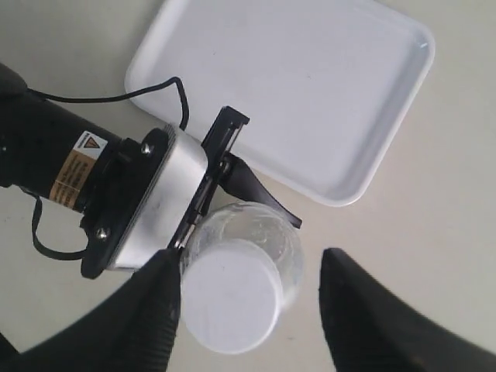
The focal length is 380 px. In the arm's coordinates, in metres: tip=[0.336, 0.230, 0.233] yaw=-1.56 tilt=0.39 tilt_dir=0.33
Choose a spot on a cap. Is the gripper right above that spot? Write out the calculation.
Cap: at (230, 294)
Where the gripper would land: (257, 262)
Error right in the picture ≈ -0.009 m
Error up in the picture ≈ -0.013 m
Picture right, in the arm's axes = (cos(yaw), sin(yaw)) = (cos(-1.56), sin(-1.56)) = (0.011, -1.000)
Picture up, in the arm's axes = (-sin(yaw), cos(yaw)) = (1.000, 0.011)
Move = error right × picture right + error up × picture up = -0.009 × (0.011, -1.000) + (-0.013) × (1.000, 0.011) = (-0.013, 0.009) m
Goal = tip + move = (0.336, 0.230) + (-0.013, 0.009) = (0.323, 0.239) m
Length of the move = √((-0.013)² + 0.009²) = 0.016 m
Lined up (within 0.02 m)? 0.016 < 0.02, so yes
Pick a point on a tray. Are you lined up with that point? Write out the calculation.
Tray: at (287, 86)
Where the gripper would land: (257, 262)
Error right in the picture ≈ 0.008 m
Error up in the picture ≈ 0.122 m
Picture right, in the arm's axes = (cos(yaw), sin(yaw)) = (cos(-1.56), sin(-1.56)) = (0.011, -1.000)
Picture up, in the arm's axes = (-sin(yaw), cos(yaw)) = (1.000, 0.011)
Move = error right × picture right + error up × picture up = 0.008 × (0.011, -1.000) + 0.122 × (1.000, 0.011) = (0.122, -0.007) m
Goal = tip + move = (0.336, 0.230) + (0.122, -0.007) = (0.458, 0.223) m
Length of the move = √(0.122² + (-0.007)²) = 0.122 m
Lined up (within 0.02 m)? 0.122 ≥ 0.02, so no
